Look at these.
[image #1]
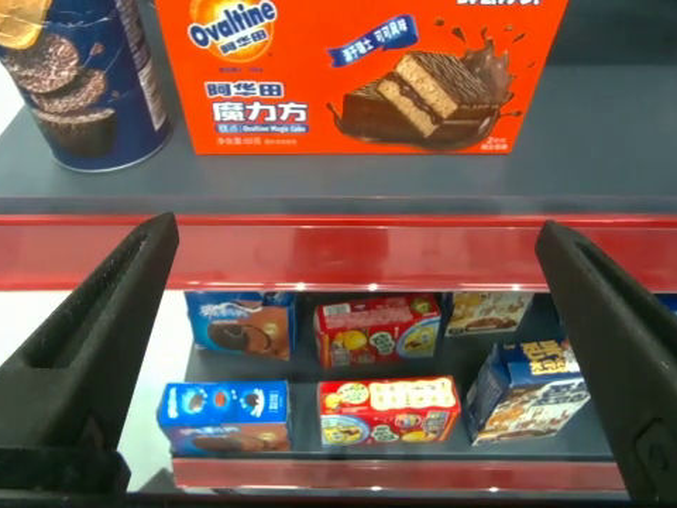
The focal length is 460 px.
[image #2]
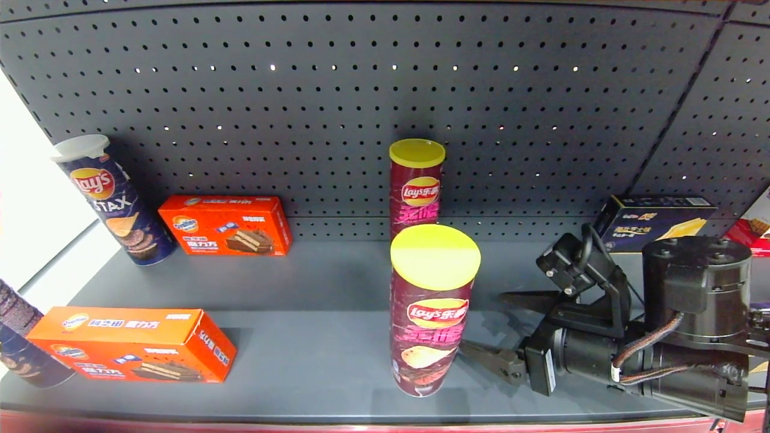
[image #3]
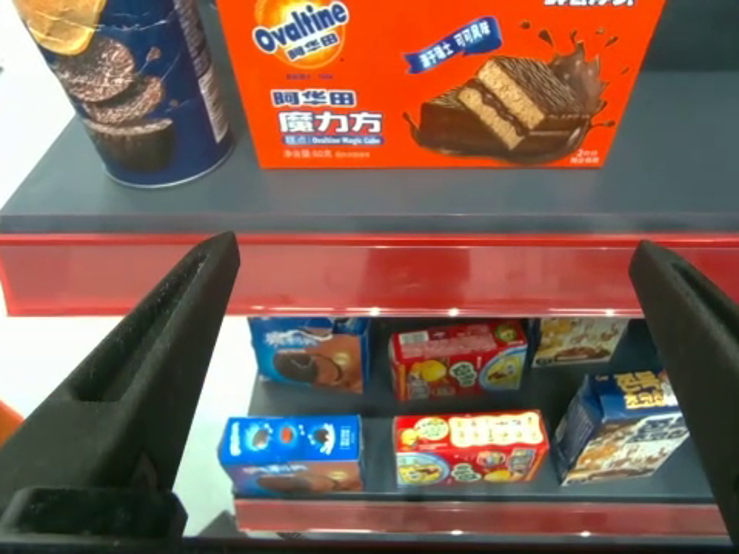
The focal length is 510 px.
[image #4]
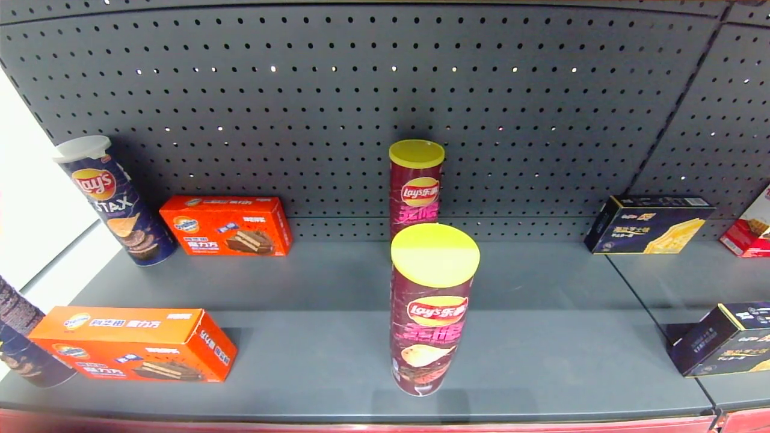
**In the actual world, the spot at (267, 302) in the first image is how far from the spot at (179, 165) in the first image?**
approx 32.5 cm

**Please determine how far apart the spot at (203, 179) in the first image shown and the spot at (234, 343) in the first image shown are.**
roughly 40.5 cm

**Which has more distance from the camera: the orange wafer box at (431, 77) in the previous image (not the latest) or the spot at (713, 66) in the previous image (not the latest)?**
The spot at (713, 66) in the previous image (not the latest) is the more distant one.

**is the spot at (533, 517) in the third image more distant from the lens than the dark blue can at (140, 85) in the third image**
Yes

